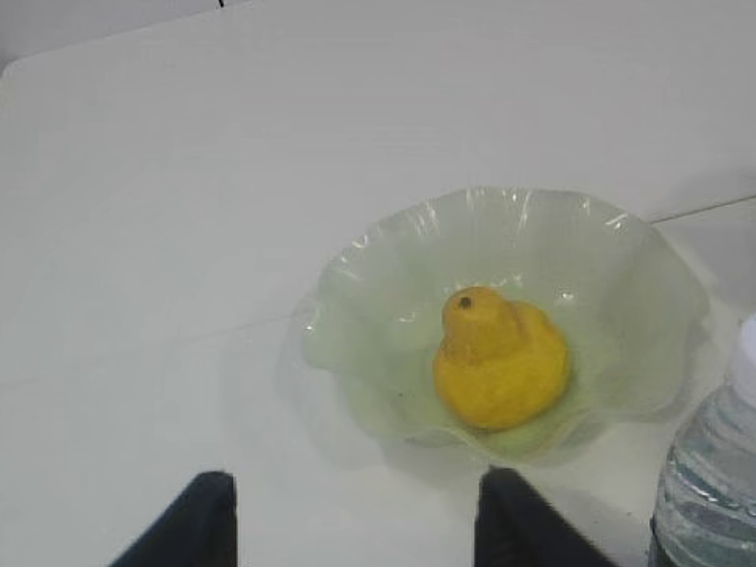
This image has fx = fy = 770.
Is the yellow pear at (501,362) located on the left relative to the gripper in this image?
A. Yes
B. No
B. No
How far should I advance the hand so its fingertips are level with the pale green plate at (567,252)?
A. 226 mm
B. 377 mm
B. 377 mm
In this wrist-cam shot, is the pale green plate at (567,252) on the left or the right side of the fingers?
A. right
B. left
A. right
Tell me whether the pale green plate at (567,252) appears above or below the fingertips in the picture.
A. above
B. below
A. above
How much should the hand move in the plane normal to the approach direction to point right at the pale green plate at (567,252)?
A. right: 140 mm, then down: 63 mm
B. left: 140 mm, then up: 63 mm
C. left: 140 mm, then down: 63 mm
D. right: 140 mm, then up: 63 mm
A. right: 140 mm, then down: 63 mm
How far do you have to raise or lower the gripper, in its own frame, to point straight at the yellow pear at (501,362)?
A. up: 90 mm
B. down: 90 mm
B. down: 90 mm
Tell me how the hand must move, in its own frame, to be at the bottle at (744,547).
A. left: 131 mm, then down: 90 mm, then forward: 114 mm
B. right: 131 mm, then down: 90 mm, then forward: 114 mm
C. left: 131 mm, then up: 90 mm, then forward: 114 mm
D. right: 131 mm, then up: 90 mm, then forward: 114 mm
B. right: 131 mm, then down: 90 mm, then forward: 114 mm
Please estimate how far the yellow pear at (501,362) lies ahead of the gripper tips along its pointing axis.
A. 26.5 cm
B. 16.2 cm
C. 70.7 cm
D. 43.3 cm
A. 26.5 cm
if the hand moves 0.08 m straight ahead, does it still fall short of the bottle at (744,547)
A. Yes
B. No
A. Yes
